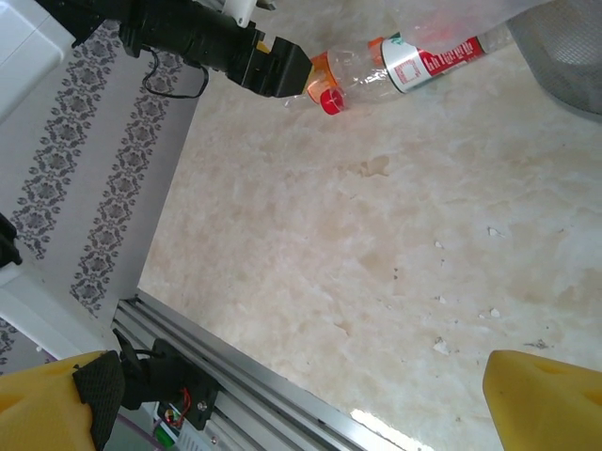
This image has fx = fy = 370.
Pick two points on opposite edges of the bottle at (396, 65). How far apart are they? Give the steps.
Real span ≈ 6.0 cm
Opposite edges: (390, 38), (403, 93)
Apparent span = √((403 - 390)² + (93 - 38)²) = 57 px
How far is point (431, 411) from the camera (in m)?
0.331
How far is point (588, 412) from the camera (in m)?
0.063
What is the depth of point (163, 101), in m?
0.834
